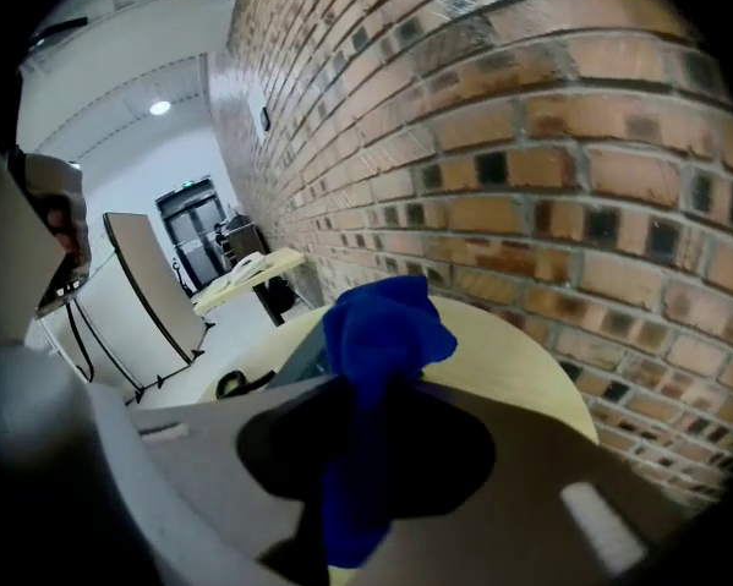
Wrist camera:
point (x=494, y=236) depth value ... 23 centimetres
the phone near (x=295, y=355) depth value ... 23 centimetres
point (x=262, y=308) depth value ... 235 centimetres
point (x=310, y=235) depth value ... 85 centimetres
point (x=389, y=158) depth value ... 30 centimetres
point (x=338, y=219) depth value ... 57 centimetres
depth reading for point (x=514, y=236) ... 21 centimetres
